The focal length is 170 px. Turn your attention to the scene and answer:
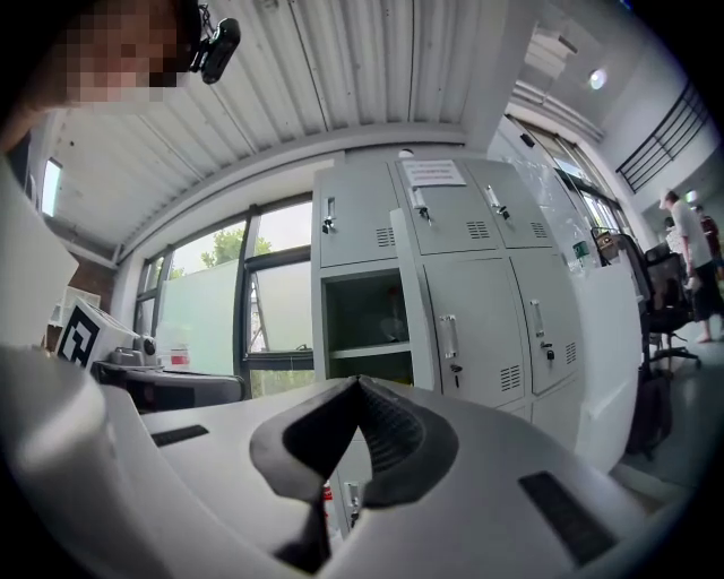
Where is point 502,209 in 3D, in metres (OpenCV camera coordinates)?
(0.475, -0.276, 0.445)

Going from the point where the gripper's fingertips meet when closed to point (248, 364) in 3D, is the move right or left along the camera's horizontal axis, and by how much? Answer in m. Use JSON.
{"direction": "left", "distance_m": 0.865}

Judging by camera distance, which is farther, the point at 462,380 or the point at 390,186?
the point at 390,186

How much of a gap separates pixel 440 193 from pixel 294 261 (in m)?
1.186

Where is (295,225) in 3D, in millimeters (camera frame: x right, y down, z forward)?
(-614, -620, 1486)

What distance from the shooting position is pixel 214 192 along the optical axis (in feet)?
4.249

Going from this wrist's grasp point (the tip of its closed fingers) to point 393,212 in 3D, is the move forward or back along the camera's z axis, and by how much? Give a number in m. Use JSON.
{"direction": "forward", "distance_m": 0.124}

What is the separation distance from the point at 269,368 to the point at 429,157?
60.66 inches

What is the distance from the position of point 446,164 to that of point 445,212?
260 millimetres

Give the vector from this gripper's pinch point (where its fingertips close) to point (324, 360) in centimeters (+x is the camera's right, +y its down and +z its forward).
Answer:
(-8.8, 12.3, 30.9)

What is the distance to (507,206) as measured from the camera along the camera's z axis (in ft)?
1.546

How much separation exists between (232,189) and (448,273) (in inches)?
76.63

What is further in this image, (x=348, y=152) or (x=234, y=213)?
(x=234, y=213)

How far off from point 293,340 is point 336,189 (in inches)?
45.37

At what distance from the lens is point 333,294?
0.571 meters

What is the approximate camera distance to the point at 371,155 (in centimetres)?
121.6

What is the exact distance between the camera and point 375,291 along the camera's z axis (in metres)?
0.756

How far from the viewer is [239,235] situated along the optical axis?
1.538 metres

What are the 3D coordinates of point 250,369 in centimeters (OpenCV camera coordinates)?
(-85.1, 59.7, 111.5)

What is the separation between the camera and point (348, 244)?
0.490m

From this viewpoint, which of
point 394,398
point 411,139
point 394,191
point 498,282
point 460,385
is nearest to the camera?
point 394,398

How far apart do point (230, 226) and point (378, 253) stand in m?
2.003

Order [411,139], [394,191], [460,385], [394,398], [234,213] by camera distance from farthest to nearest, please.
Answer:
1. [234,213]
2. [411,139]
3. [394,191]
4. [460,385]
5. [394,398]

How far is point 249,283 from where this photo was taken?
1.334m

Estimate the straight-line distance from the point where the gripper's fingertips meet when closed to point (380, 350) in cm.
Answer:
36.7

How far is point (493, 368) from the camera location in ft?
1.177

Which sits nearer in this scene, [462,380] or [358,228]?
[462,380]
